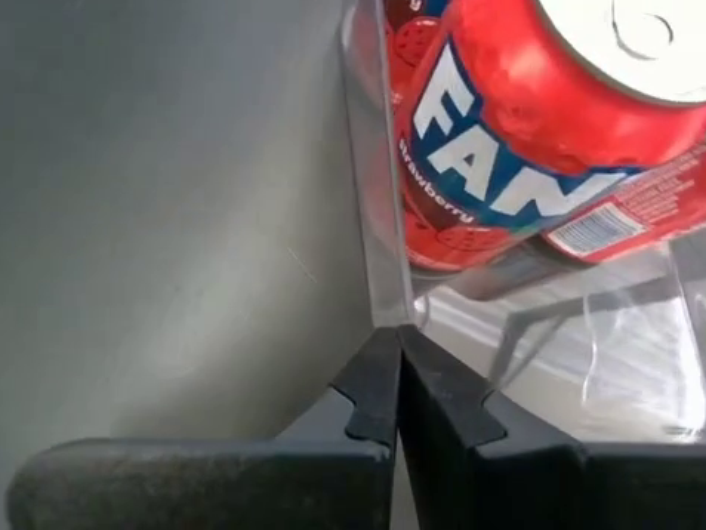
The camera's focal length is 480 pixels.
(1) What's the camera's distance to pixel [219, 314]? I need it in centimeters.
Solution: 17.1 centimeters
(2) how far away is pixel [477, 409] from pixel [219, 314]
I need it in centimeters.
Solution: 12.3 centimeters
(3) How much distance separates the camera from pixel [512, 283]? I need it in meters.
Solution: 0.197 meters
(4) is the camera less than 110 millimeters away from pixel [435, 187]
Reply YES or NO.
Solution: NO
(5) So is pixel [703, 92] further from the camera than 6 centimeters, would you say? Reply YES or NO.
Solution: YES
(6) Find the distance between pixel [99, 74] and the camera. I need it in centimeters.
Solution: 17.8 centimeters
